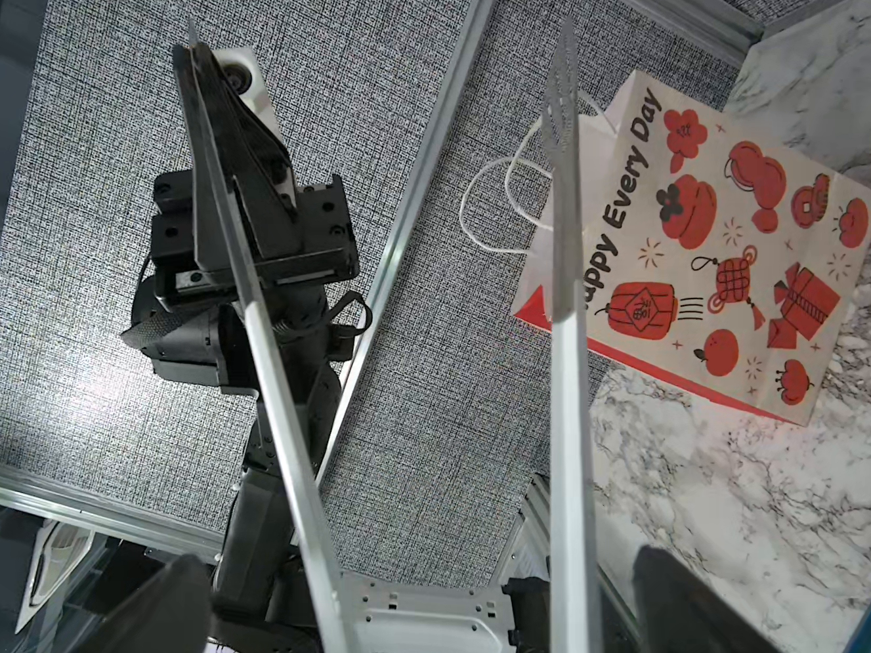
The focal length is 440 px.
find the forward offset of the paper bag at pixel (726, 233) from the fingertips along the approach axis
Tell me briefly.

0.308 m forward.

how far left or right do the fingers have to go to be in line with the paper bag
Tell me briefly.

Roughly 0.257 m to the right.

